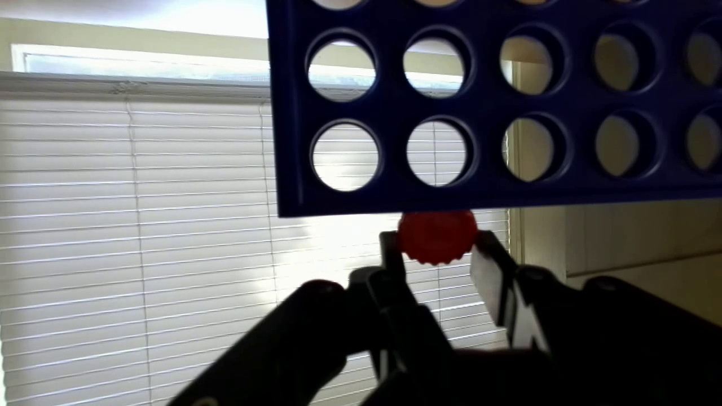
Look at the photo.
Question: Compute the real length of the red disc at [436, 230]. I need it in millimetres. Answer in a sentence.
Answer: The estimate for the length of the red disc at [436, 230] is 29mm.

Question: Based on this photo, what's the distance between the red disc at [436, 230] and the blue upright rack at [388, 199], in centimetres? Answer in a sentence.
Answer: The distance separating the red disc at [436, 230] and the blue upright rack at [388, 199] is roughly 2.2cm.

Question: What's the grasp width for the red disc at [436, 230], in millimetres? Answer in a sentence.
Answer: To grasp the red disc at [436, 230], the gripper must open about 20mm.

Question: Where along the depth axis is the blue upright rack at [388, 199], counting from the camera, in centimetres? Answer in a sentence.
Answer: From the lens, the blue upright rack at [388, 199] is about 14.7cm away.

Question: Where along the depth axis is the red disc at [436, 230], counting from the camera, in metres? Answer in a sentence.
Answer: The camera is separated from the red disc at [436, 230] by 0.153m.

